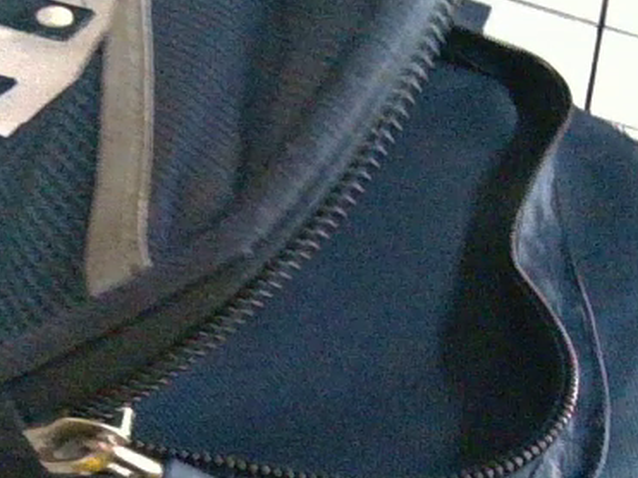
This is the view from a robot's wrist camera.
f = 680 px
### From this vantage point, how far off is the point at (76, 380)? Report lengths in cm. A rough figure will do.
8 cm

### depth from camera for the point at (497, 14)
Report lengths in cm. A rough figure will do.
47 cm

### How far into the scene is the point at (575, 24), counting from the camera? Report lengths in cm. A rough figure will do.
47 cm

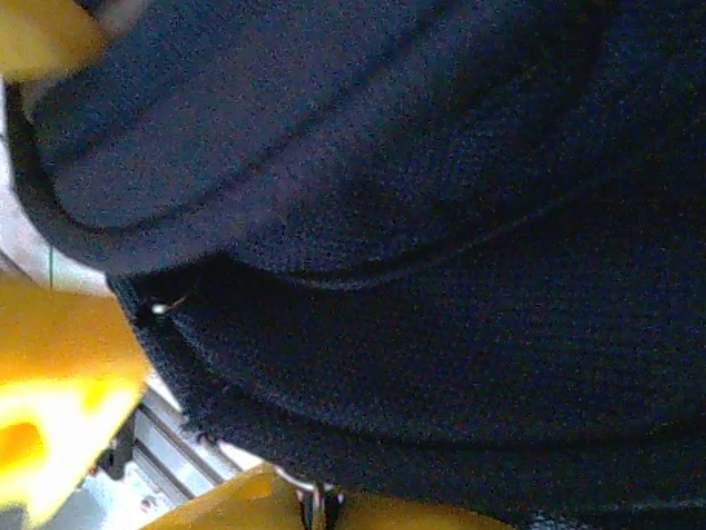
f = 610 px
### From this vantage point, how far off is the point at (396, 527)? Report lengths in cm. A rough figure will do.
7 cm

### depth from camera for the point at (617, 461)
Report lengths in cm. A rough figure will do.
7 cm

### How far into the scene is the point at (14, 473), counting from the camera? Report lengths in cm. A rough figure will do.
9 cm

